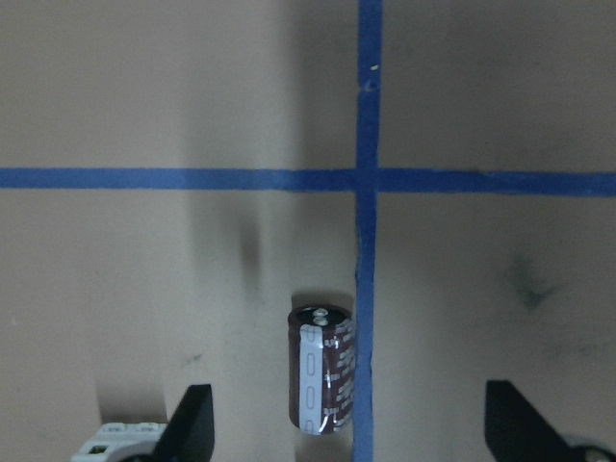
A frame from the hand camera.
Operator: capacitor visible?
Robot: yes
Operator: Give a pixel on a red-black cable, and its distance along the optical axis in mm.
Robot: This image doesn't seem to have a red-black cable in it.
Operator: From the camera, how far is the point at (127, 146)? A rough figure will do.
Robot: That's 203 mm.
